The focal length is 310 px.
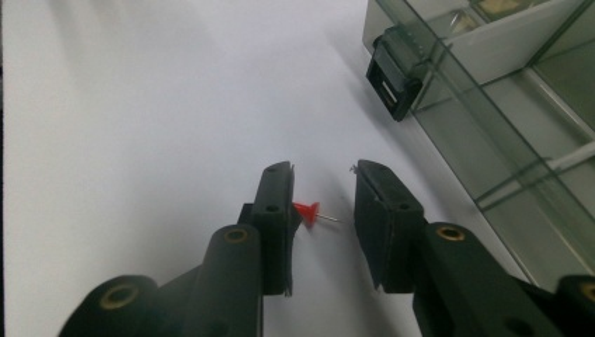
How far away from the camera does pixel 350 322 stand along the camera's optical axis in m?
0.105

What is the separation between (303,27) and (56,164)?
0.137 m

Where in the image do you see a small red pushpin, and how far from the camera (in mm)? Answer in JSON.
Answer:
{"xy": [309, 212], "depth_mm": 119}

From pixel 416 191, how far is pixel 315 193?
41 mm

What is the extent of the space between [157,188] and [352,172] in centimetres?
8.3

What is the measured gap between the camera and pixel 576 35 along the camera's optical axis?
0.120 m

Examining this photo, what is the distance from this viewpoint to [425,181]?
0.124 metres

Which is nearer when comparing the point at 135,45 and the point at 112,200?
the point at 112,200

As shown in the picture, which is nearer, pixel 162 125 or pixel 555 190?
pixel 555 190

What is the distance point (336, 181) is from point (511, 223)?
6.2 cm

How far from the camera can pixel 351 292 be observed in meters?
0.109

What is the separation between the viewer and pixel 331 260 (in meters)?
0.114

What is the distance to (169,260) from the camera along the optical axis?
118 mm

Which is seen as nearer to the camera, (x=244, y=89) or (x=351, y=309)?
(x=351, y=309)

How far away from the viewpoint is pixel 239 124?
140 millimetres

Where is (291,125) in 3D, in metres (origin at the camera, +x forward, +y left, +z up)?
(0.138, 0.003, 0.019)

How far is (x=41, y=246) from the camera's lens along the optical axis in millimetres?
123

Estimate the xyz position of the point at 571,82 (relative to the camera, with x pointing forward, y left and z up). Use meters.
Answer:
(0.128, -0.116, 0.036)
